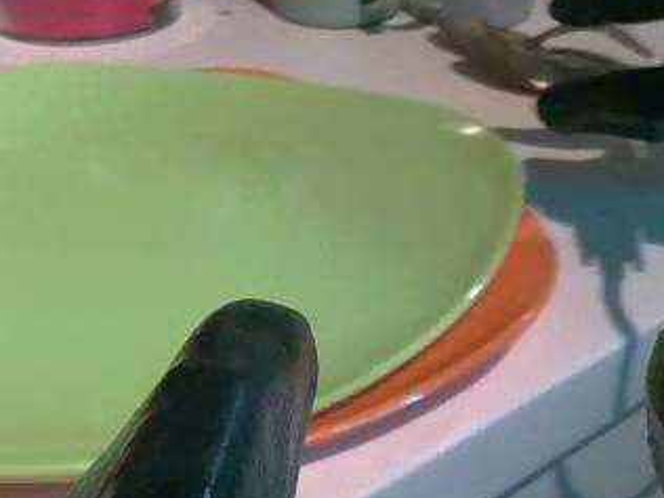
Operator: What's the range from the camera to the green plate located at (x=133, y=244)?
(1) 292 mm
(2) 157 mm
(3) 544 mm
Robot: 1
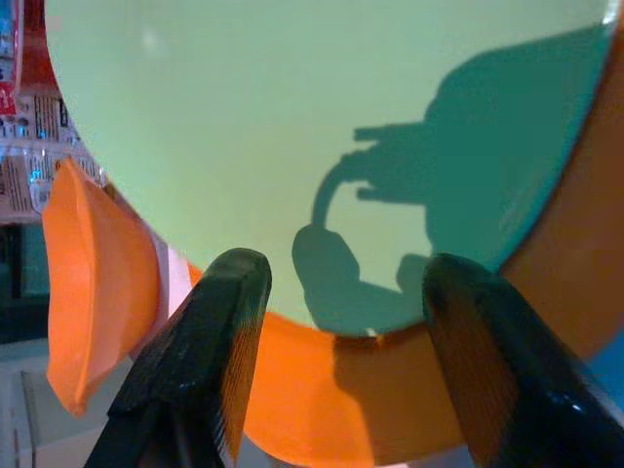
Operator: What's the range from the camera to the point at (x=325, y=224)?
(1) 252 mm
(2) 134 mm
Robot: 2
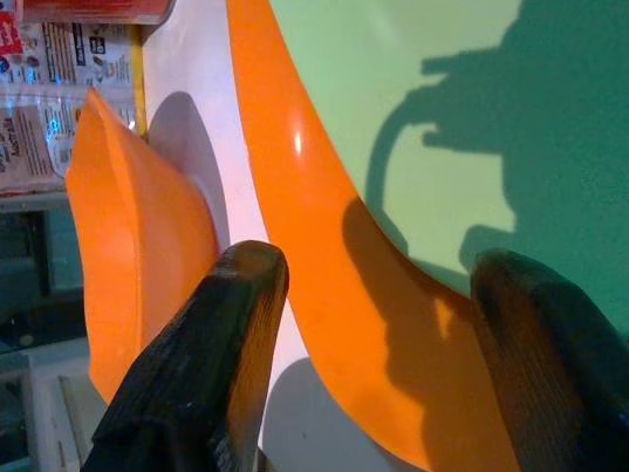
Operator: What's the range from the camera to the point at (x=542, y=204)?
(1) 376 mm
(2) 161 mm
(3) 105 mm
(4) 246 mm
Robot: 3
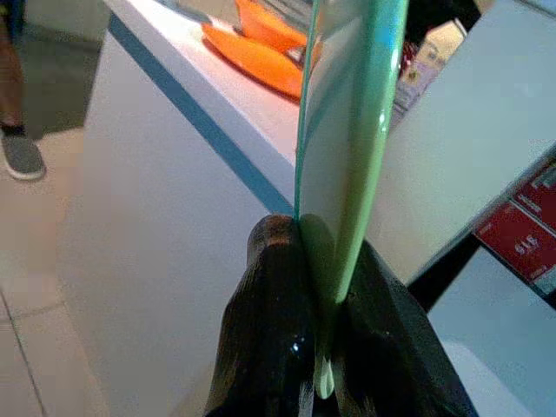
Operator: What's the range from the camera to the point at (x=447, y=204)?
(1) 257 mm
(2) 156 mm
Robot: 1
